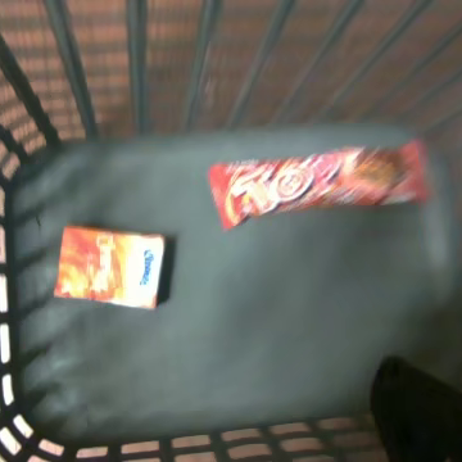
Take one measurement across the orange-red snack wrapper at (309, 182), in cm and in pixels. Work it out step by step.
True size ≈ 18.1 cm
Edge pixels: (214, 197), (424, 166)
Size in pixels = √((424 - 214)² + (197 - 166)²) = 212 px
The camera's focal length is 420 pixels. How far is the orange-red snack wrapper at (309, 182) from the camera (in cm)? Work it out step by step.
Distance from the camera = focal length × true size / size in pixels = 420 × 18.1 / 212 = 35.9 cm
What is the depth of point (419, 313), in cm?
33.7
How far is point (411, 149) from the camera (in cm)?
34.9
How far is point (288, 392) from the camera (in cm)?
32.1
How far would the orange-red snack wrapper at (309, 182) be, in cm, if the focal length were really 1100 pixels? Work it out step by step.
Distance from the camera = focal length × true size / size in pixels = 1100 × 18.1 / 212 = 93.9 cm
